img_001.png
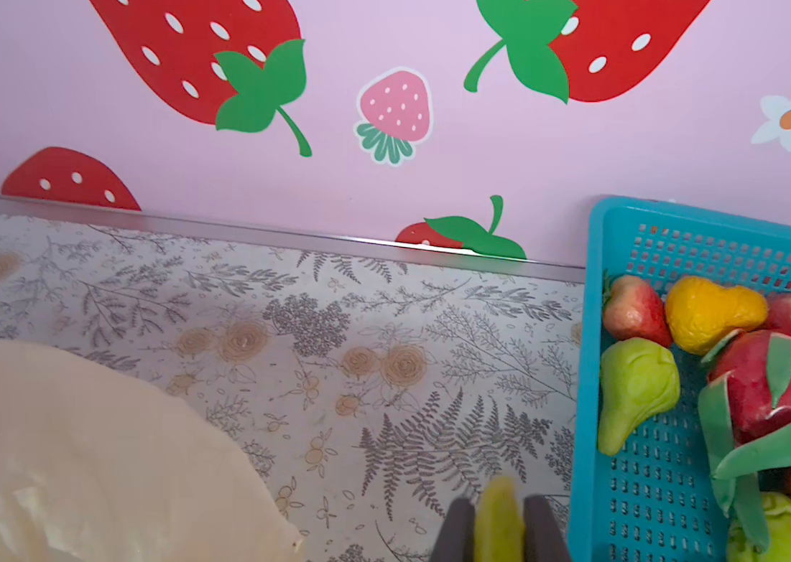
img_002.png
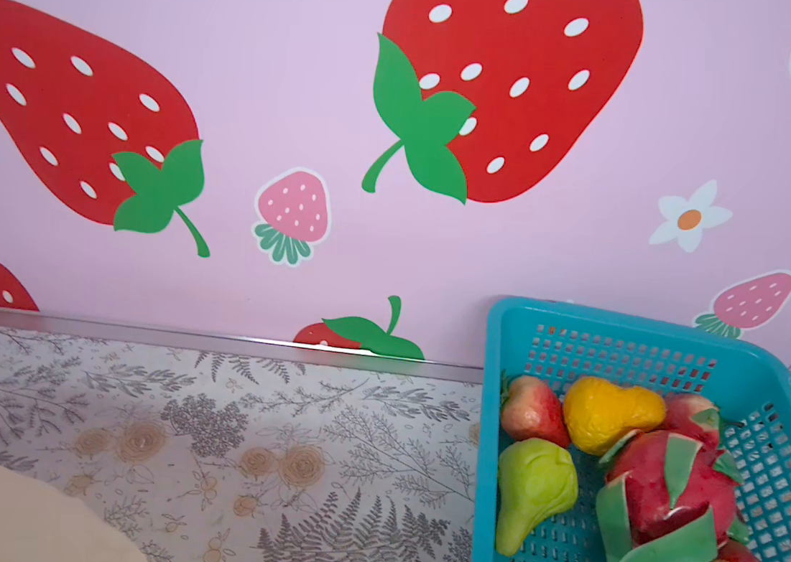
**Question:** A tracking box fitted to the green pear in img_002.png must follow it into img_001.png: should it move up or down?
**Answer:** up

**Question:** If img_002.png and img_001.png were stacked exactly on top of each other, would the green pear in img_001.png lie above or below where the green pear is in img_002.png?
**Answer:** above

